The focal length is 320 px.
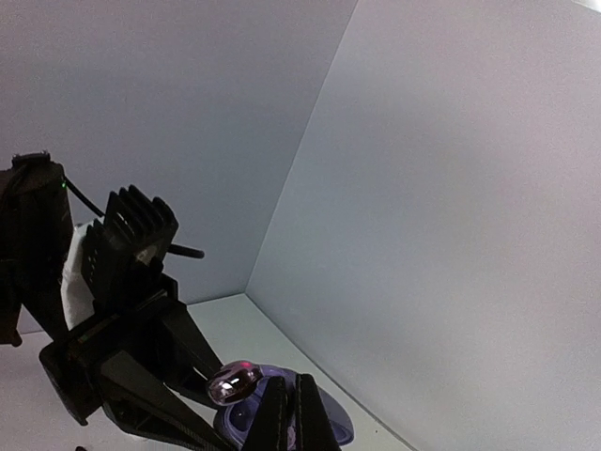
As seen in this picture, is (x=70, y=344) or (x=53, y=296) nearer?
(x=70, y=344)

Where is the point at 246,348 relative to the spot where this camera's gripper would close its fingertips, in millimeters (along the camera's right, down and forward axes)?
(-106, 221, 591)

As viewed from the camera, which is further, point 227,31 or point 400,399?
point 400,399

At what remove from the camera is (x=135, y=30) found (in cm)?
36.2

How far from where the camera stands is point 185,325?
0.574 feet

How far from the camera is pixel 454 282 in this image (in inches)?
20.11

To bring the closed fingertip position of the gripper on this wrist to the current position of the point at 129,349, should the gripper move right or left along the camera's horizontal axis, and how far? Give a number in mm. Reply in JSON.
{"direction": "left", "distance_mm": 91}

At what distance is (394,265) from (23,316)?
71.0cm

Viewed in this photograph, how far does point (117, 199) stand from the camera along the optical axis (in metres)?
0.117

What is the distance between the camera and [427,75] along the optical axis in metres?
0.512

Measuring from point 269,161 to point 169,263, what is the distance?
30.6cm

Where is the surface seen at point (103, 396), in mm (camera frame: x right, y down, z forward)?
(-107, 96, 143)

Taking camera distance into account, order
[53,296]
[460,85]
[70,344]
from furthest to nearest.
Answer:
[460,85], [53,296], [70,344]

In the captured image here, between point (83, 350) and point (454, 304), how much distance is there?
0.551m

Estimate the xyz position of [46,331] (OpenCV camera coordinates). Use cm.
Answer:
(-17.6, 7.5, 17.5)

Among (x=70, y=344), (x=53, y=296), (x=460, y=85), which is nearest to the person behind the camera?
(x=70, y=344)

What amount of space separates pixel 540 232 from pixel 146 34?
2.186 feet

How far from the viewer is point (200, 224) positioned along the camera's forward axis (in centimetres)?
64.6

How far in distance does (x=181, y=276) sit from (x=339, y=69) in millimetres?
571

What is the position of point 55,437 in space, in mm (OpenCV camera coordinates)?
(-358, 317, 319)

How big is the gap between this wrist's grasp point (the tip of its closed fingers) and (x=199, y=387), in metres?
0.113

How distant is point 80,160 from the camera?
15.99 inches

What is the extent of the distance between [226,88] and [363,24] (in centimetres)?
33.3

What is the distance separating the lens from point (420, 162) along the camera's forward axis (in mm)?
541

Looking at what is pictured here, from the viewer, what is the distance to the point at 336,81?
0.647 meters

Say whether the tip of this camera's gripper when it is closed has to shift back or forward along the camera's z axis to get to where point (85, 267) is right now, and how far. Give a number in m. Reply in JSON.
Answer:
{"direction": "forward", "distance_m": 0.036}

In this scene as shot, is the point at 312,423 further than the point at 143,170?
No
